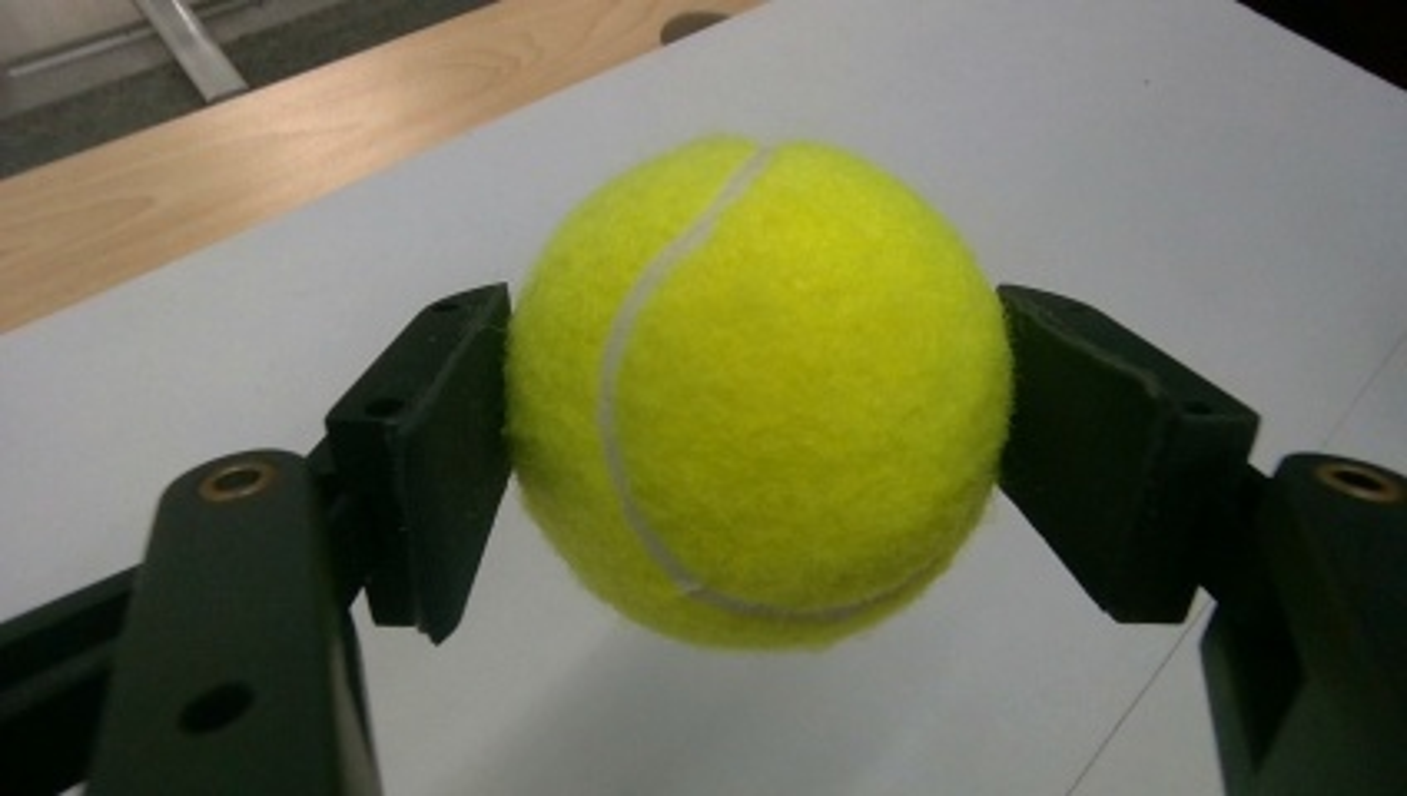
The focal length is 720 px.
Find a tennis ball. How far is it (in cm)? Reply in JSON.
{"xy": [761, 389], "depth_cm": 8.3}
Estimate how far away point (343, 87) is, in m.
0.328
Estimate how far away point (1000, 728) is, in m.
0.188
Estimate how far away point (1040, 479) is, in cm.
9.8
